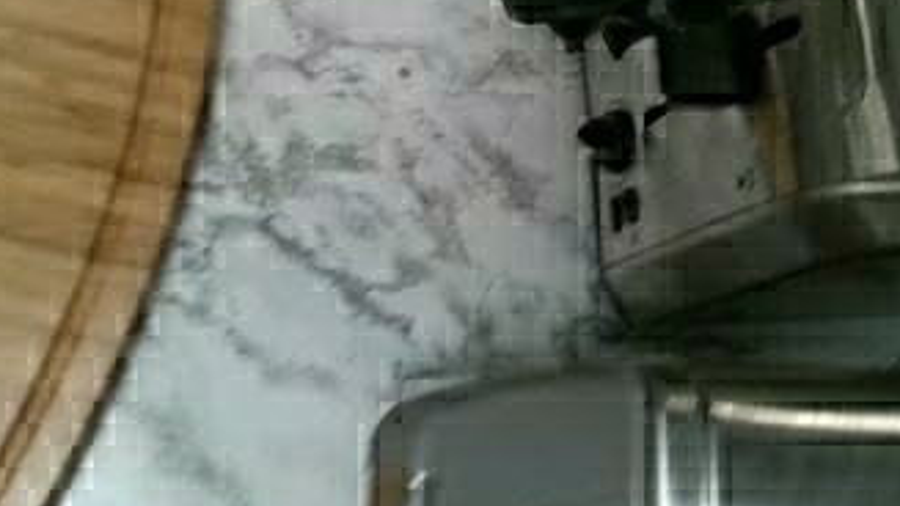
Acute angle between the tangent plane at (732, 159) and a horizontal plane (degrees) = 78
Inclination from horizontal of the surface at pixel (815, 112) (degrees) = 51
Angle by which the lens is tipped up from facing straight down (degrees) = 17
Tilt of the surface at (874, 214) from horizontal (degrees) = 42
